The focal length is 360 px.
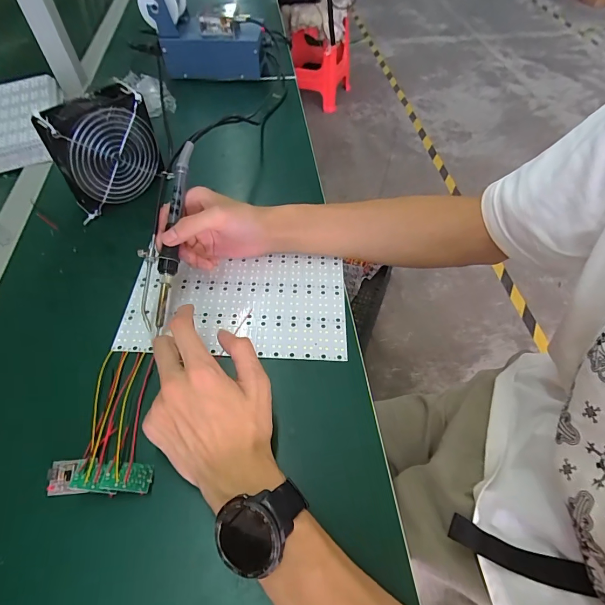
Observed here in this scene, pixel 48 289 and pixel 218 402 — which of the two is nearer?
pixel 218 402

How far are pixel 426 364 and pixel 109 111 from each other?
3.523 feet

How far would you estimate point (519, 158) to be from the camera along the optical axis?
1.967 m

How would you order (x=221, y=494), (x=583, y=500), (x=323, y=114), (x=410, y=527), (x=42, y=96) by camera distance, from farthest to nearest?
(x=323, y=114), (x=42, y=96), (x=410, y=527), (x=583, y=500), (x=221, y=494)

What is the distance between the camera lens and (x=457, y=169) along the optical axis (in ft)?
6.234

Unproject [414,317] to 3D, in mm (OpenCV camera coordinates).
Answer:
(392, 57, 1297)

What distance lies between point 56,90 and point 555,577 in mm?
999

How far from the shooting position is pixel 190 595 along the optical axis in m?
0.244

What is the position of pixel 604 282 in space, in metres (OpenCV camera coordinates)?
(0.257, -0.015, 0.323)

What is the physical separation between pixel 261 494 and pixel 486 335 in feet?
3.994

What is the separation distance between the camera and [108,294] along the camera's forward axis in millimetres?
414

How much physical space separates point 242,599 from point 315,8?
88.78 inches

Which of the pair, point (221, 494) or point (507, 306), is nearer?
point (221, 494)

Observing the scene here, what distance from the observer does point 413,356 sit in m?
1.208

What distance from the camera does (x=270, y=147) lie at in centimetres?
62.9

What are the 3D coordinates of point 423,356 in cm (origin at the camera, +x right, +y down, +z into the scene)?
(39.6, 18.1, 120.9)

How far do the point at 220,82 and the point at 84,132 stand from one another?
1.315ft

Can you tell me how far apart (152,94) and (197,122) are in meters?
0.081

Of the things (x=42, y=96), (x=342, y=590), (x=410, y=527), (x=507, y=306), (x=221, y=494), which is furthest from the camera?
(x=507, y=306)

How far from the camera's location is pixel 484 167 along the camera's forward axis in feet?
6.280

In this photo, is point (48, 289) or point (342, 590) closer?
point (342, 590)

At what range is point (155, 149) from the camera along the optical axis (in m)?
0.485

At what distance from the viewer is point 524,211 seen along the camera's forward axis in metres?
0.362
